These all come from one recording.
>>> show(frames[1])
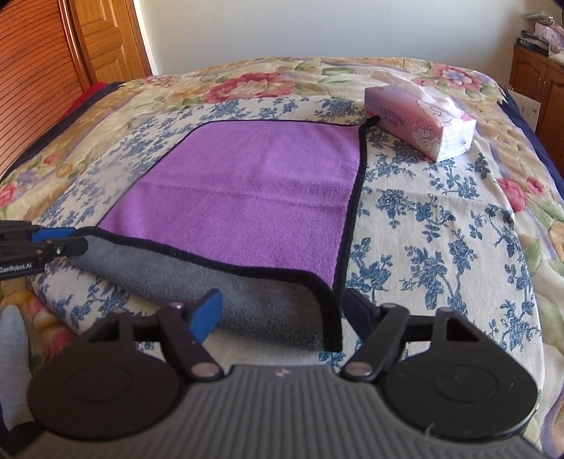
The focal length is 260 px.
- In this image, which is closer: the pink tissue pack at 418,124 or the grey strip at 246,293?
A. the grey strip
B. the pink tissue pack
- A
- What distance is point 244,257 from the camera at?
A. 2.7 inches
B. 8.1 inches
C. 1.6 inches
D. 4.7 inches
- B
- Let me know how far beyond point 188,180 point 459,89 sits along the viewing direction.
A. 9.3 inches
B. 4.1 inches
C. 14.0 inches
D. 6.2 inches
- A
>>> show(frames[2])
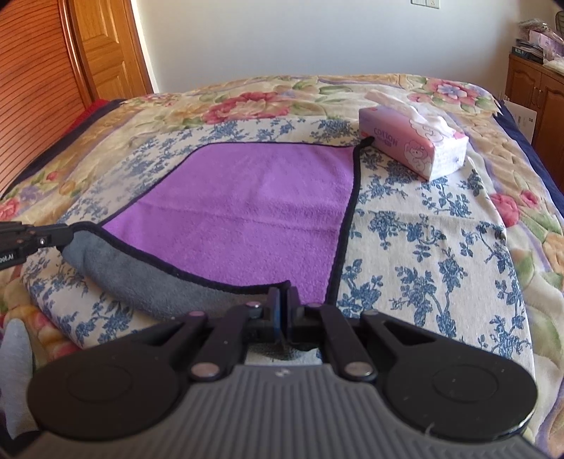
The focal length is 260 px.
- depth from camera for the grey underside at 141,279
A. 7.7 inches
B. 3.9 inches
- A
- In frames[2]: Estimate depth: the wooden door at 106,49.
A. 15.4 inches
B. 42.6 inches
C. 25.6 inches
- B
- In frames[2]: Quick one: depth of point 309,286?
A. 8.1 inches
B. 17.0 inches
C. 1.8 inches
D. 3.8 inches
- A
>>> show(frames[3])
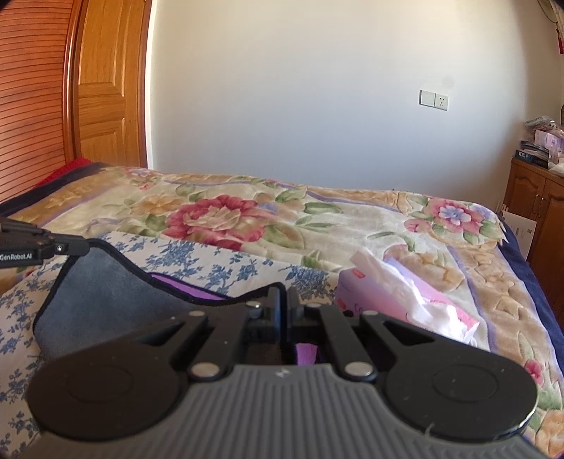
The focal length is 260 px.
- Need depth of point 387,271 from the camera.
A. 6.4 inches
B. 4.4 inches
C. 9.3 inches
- C
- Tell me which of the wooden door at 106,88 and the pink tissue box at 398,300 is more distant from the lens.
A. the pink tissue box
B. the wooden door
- B
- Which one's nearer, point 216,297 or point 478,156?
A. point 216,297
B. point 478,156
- A
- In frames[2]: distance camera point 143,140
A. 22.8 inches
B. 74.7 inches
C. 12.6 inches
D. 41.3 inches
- A
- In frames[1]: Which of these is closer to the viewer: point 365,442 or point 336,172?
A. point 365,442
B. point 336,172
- A
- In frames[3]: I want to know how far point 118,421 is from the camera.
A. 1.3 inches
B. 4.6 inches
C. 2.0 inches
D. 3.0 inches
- A
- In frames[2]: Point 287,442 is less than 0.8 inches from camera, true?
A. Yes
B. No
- B
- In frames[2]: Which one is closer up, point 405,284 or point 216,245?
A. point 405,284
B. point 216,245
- A
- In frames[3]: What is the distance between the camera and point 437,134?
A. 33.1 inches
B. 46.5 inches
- B
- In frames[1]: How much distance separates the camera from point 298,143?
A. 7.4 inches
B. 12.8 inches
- B
